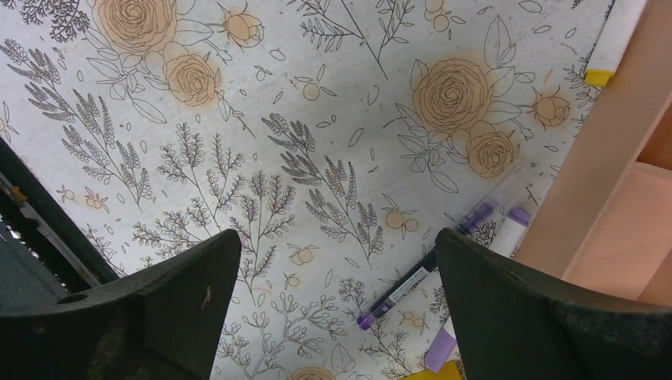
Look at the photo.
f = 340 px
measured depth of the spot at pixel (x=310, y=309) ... 22.8 centimeters.
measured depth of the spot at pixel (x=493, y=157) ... 19.7 centimeters.
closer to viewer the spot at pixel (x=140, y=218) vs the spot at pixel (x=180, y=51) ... The spot at pixel (x=180, y=51).
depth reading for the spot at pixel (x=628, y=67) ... 17.1 centimeters.
